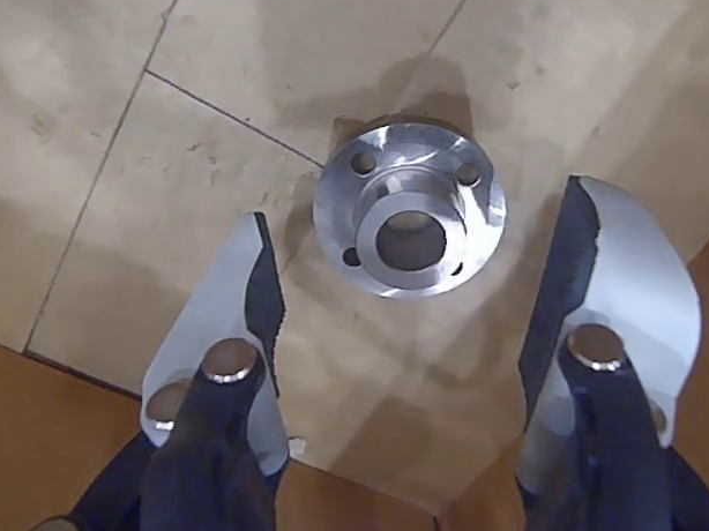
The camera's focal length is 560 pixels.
Edge to edge, how wide is the round metal flange in millimetres? -> around 54mm
